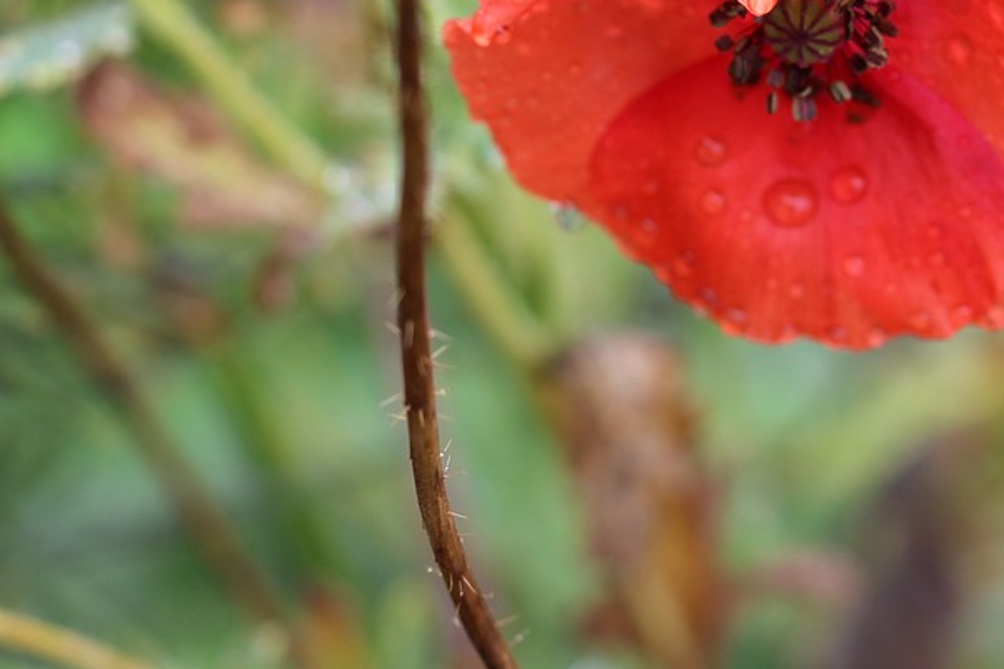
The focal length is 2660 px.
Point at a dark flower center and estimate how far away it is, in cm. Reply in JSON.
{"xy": [808, 44], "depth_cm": 23.6}
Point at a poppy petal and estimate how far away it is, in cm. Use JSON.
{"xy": [813, 211], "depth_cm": 22.5}
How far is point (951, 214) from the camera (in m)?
0.224
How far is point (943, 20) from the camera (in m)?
0.228
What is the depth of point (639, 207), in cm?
22.5
